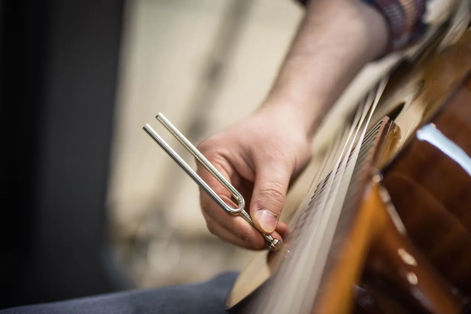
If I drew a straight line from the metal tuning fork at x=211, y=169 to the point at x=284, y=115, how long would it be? 0.094 m.
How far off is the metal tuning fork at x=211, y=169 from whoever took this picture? 0.331 m.
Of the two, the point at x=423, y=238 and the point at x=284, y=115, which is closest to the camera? The point at x=423, y=238.
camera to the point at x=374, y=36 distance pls 0.454 m.
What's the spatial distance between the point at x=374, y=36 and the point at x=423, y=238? 0.251 m.
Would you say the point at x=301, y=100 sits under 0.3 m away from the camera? No.
